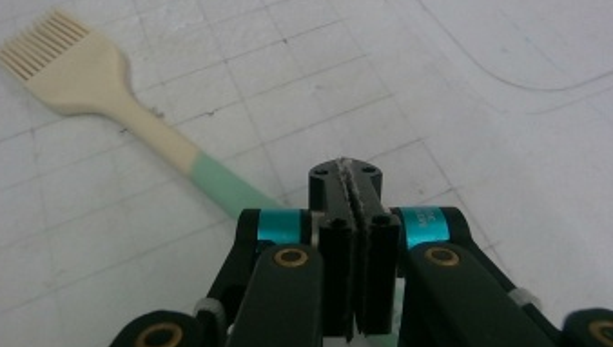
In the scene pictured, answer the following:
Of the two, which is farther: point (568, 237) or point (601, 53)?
point (601, 53)

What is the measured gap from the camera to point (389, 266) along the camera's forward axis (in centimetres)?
7.3

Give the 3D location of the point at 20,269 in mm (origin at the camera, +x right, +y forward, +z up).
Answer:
(-83, 113, -28)

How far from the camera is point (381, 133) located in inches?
5.11

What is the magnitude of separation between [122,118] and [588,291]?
151 mm

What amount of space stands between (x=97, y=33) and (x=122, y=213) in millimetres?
78

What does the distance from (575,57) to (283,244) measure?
0.136 metres

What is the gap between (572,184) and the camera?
0.395 feet

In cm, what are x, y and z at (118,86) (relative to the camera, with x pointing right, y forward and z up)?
(-6.7, 14.0, 3.1)

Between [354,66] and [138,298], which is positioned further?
[354,66]

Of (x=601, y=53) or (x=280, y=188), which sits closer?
(x=280, y=188)

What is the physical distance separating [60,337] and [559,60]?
0.596ft

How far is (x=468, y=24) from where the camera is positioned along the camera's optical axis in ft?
0.492

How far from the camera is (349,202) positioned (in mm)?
80

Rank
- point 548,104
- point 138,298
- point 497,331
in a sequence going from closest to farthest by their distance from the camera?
point 497,331
point 138,298
point 548,104

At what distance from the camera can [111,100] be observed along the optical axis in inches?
5.41

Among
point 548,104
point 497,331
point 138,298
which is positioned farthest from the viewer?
point 548,104

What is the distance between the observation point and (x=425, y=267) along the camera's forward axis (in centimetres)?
6.3

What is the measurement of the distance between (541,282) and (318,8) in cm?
12.2

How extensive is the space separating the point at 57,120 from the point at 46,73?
0.90 inches

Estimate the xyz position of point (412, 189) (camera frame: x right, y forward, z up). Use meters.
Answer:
(0.032, 0.121, -0.005)

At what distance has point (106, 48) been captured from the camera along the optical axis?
0.149 meters

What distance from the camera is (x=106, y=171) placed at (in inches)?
4.96
